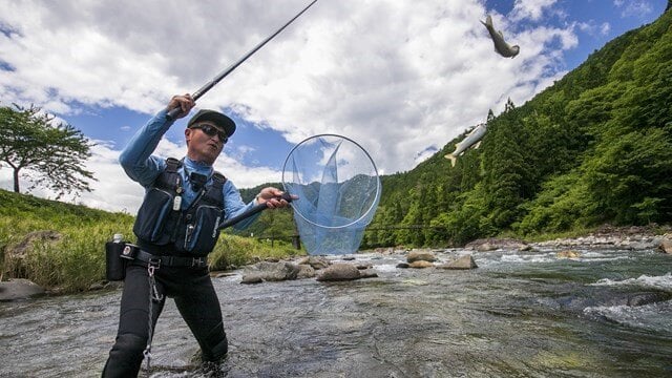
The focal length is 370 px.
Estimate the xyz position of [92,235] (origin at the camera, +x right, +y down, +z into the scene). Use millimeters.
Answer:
(-7780, 1495, 11812)

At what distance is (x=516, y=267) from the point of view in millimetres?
14016

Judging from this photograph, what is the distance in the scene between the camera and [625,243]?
22.6 metres

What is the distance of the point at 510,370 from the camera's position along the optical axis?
10.9 ft

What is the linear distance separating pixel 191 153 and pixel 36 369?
2.91m

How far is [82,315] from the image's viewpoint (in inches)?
274

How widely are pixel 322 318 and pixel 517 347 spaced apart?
308 cm

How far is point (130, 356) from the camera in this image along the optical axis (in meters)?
2.77

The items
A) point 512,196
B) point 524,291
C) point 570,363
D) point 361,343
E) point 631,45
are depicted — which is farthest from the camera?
point 631,45

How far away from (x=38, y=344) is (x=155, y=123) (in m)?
4.16

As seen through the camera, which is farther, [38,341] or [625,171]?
[625,171]

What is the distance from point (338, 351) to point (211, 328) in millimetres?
1456

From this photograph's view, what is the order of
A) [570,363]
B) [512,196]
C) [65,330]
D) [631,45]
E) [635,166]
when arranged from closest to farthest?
[570,363], [65,330], [635,166], [512,196], [631,45]

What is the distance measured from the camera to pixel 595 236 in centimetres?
2989

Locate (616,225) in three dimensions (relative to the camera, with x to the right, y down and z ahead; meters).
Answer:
(24.40, 3.15, 32.06)

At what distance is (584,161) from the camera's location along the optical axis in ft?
165

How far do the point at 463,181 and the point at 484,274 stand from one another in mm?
67681

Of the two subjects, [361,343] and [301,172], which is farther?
[301,172]

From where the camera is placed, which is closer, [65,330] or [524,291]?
[65,330]

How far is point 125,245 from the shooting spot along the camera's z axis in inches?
132

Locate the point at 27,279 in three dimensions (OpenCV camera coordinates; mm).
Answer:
(-8043, 2371, 9633)

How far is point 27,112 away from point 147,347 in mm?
38323

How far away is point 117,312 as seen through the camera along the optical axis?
7.25m
